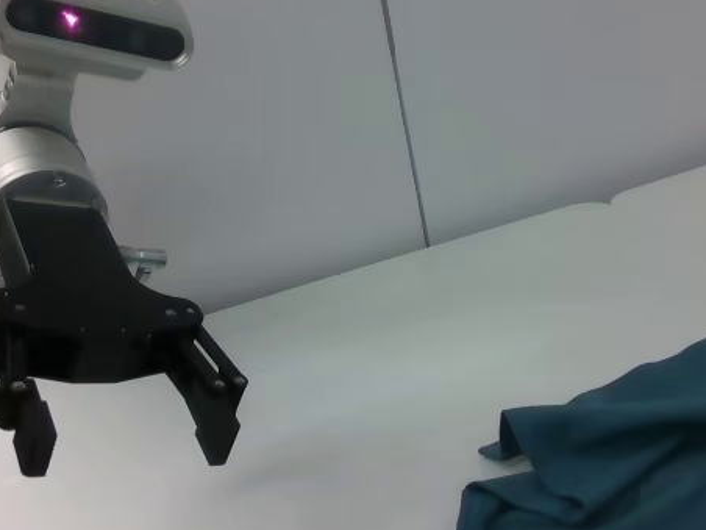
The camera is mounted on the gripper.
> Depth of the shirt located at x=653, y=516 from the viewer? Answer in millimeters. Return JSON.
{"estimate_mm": 475}
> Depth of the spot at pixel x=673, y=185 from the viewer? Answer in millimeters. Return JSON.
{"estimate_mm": 872}
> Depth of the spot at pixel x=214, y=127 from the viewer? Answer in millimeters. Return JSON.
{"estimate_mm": 786}
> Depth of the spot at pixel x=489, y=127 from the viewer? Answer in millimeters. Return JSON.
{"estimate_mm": 845}
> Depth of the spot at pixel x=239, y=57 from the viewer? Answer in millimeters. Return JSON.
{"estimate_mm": 768}
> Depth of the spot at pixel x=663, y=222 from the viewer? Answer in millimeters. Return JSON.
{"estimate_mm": 802}
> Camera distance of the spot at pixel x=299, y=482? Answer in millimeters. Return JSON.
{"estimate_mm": 574}
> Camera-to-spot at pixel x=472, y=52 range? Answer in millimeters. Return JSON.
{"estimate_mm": 813}
